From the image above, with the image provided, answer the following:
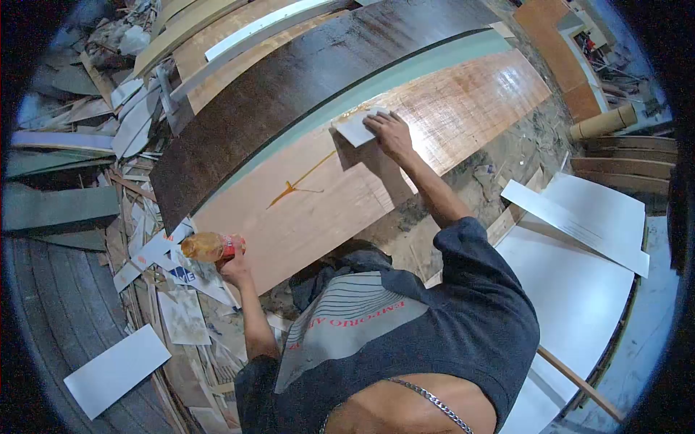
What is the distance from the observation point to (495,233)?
4.602ft

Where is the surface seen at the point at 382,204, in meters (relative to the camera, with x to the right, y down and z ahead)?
(0.094, -0.037, 0.555)

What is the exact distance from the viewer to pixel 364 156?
55.3cm

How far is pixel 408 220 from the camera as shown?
1.47 metres

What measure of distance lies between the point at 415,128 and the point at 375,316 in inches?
19.70

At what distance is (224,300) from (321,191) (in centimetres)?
121.1

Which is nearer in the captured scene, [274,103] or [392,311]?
[392,311]

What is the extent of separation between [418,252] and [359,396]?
1.35m

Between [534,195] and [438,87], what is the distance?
1561mm

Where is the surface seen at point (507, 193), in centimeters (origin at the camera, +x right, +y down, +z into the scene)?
(126.8, -19.8, 139.8)

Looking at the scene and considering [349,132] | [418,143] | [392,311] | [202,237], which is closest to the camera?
[392,311]

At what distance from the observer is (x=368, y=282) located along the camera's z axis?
45.7cm

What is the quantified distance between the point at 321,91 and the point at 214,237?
498 millimetres

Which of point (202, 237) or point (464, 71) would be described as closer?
point (202, 237)

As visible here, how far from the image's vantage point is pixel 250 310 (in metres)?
0.45

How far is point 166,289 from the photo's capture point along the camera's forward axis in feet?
4.00

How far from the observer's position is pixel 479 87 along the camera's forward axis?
58.0 centimetres

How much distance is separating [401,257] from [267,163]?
3.567ft

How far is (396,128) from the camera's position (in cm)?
46.0

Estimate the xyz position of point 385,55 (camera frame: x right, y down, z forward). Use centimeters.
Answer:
(13.3, -54.3, 58.6)

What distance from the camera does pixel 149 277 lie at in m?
1.21

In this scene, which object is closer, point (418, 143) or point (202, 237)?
point (202, 237)

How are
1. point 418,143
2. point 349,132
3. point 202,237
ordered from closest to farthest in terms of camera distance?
point 202,237
point 349,132
point 418,143
